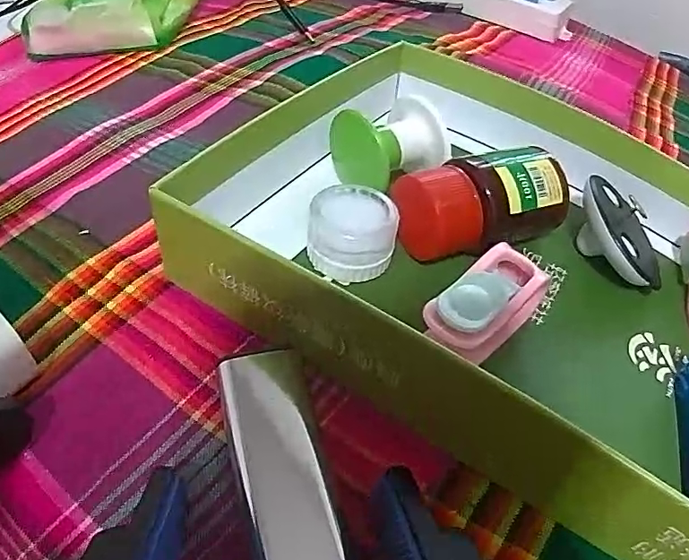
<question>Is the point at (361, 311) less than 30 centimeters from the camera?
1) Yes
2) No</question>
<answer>1</answer>
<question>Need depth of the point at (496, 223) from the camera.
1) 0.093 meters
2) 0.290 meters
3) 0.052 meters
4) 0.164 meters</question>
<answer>4</answer>
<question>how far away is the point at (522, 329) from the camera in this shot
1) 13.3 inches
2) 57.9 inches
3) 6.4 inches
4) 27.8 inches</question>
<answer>3</answer>
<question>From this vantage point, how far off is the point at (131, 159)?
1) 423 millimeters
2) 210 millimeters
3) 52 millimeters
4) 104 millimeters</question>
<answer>2</answer>
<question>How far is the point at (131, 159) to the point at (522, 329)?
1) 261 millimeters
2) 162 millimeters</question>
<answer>2</answer>
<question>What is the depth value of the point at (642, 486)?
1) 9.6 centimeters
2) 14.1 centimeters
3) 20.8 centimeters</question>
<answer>1</answer>
